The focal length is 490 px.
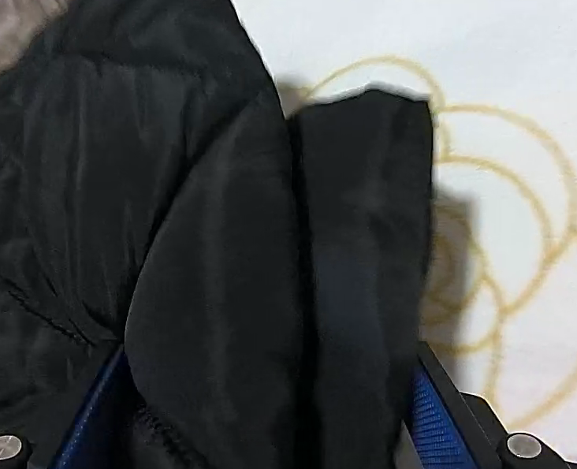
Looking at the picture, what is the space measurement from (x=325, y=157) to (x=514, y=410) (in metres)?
0.098

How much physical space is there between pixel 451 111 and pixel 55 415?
0.583 ft

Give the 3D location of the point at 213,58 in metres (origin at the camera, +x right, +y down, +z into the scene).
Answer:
(-0.022, -0.053, 0.138)

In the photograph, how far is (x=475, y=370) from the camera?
0.145m

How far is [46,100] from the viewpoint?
15.1 cm

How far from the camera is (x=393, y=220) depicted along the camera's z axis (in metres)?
0.122

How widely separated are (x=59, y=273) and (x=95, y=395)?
0.162 feet

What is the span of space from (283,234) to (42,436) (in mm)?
70

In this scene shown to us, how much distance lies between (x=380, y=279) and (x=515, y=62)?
13.2cm

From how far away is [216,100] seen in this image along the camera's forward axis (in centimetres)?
13.0

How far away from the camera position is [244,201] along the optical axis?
11.6 cm

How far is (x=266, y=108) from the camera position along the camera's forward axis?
13.2 centimetres

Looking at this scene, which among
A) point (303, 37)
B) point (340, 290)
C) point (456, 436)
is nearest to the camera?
point (456, 436)

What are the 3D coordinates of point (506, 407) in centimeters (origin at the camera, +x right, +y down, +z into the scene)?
(6.9, 5.4, 13.6)

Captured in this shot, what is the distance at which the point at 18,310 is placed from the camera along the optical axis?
5.16 inches

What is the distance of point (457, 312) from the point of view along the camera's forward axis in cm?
15.6

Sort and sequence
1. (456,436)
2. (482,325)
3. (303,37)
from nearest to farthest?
(456,436), (482,325), (303,37)

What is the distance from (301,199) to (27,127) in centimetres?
10.2

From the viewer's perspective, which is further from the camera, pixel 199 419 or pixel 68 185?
pixel 68 185

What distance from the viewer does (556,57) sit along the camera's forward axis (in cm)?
17.4

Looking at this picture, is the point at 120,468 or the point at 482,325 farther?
the point at 482,325

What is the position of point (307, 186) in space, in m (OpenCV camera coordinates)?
(0.005, -0.013, 0.130)

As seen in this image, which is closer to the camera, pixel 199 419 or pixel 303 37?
pixel 199 419
